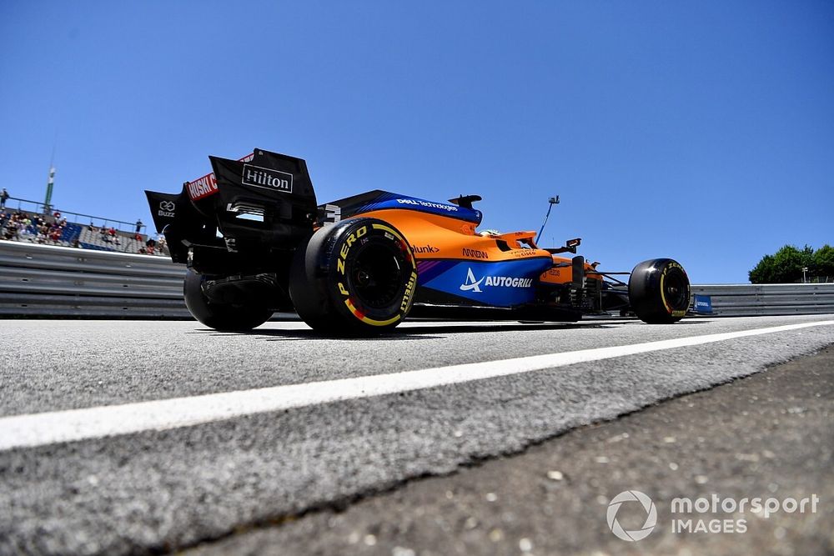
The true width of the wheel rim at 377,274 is 38.9 centimetres.
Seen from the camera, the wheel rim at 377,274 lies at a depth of 334.3 centimetres.
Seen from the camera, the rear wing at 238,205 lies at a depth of 312.4 centimetres.
